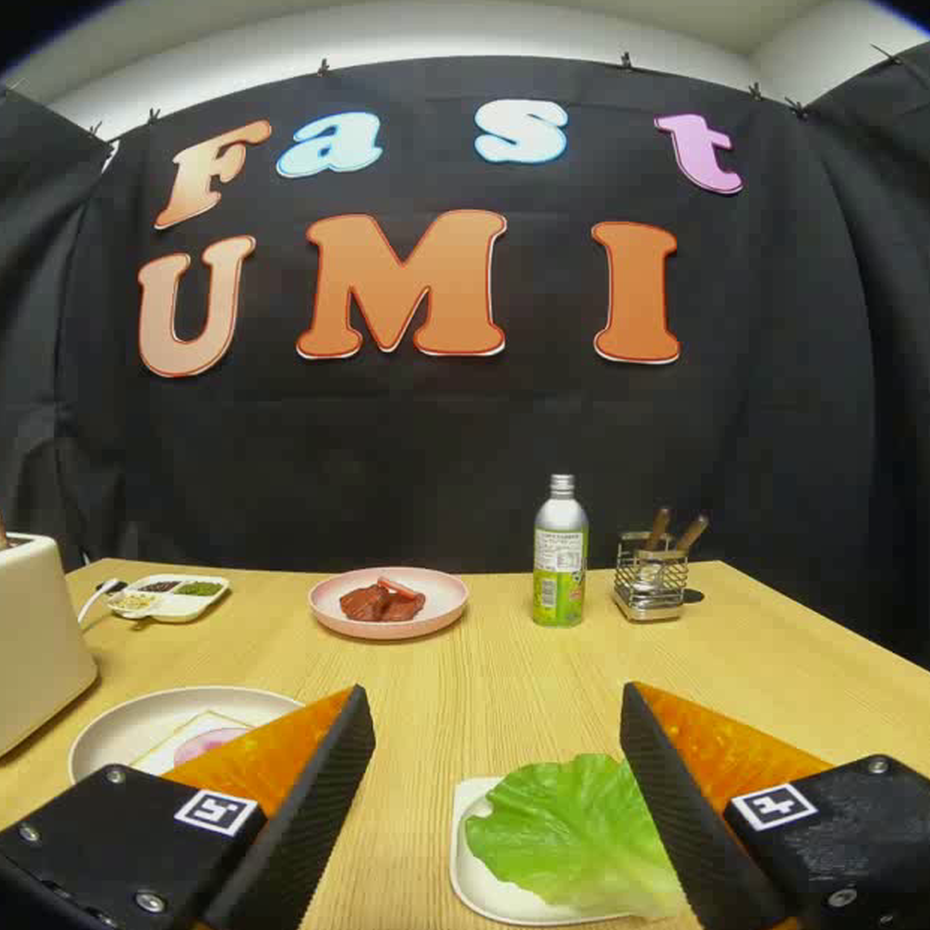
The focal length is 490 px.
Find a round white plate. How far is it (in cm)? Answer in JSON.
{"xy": [135, 725], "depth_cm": 25.2}
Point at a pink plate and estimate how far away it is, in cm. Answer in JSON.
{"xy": [435, 583], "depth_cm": 67.8}
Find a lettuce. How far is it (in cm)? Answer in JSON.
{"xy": [562, 842], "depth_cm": 20.2}
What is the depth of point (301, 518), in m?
0.873
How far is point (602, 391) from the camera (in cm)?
82.7
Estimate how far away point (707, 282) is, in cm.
77.9
